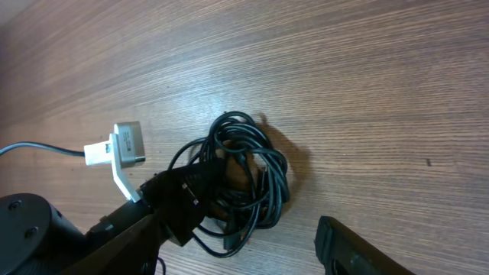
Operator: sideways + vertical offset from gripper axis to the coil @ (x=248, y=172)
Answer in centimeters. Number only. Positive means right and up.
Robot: 0.7, -8.6
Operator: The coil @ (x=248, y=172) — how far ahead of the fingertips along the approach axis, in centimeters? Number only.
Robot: 17.3
